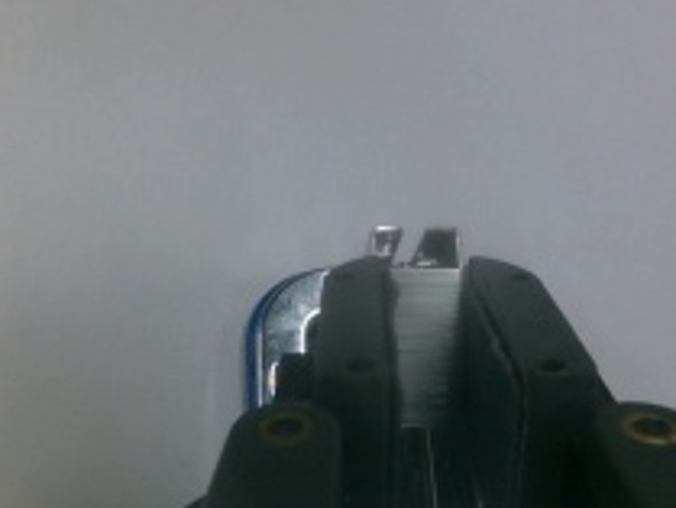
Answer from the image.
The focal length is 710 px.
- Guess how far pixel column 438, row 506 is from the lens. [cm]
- roughly 9.2 cm
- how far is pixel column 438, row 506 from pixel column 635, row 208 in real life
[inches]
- roughly 4.1 in
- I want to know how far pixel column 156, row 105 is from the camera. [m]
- roughly 0.172 m
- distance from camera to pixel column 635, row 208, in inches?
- roughly 6.6 in
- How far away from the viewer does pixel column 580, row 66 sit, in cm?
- roughly 18.5 cm
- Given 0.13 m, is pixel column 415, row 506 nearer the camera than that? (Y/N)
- Y
